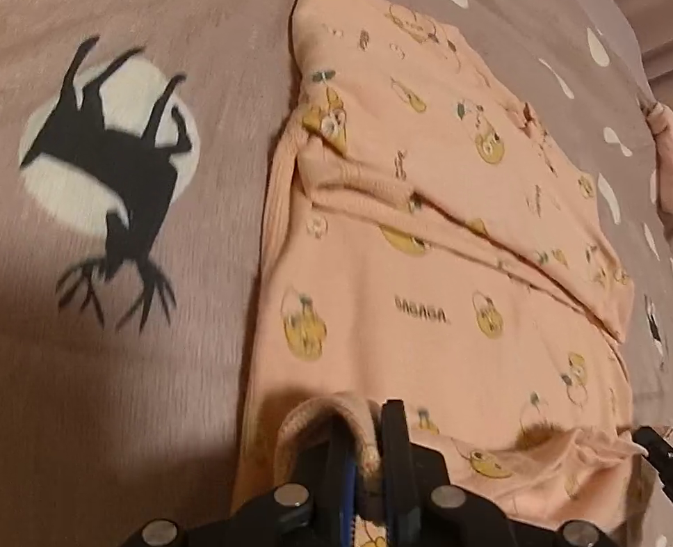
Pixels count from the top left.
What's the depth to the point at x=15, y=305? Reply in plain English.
Depth: 9.7 cm.

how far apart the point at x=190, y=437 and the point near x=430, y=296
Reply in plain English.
They're about 12.1 cm apart.

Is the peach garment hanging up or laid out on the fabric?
Laid out, partly folded over

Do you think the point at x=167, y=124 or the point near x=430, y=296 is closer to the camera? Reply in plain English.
The point at x=167, y=124 is in front.

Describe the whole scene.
A peach garment with a pattern of yellow cartoon figures lies on a greyish-brown fabric surface. The fabric is printed with a black deer in front of a pale circle, seen upside down, and with scattered white marks. A black gripper at the bottom of the view is holding part of the garment.

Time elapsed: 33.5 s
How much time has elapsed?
33.5 s

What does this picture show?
A black gripper pinches a patterned peach garment that is lying on a printed greyish-brown cloth.

